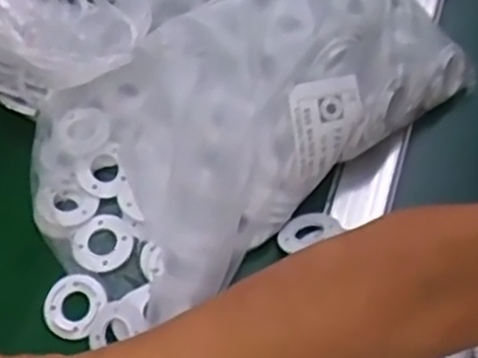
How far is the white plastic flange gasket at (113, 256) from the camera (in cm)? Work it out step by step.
Edges: (71, 242), (133, 242)
Actual size ≈ 4.6 cm
Size in the image = 133 - 71 = 62 px
Focal length ≈ 680 px
Distance from the camera = focal length * actual size / size in the image = 680 * 4.6 / 62 = 50.5 cm
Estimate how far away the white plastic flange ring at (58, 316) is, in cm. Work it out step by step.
Edges: (89, 275), (56, 335)
Actual size ≈ 4.8 cm
Size in the image = sqrt((89 - 56)^2 + (335 - 275)^2) = 68 px
Distance from the camera = focal length * actual size / size in the image = 680 * 4.8 / 68 = 48.0 cm
